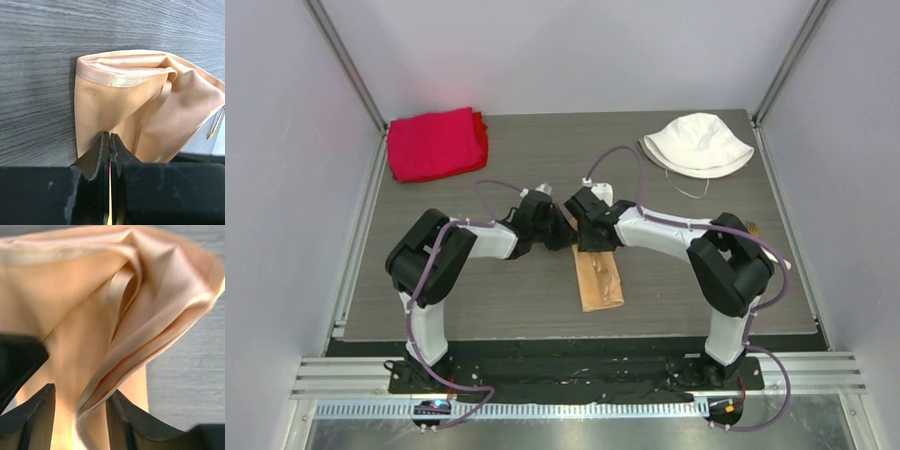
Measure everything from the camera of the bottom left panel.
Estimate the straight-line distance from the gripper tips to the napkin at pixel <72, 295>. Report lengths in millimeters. 61
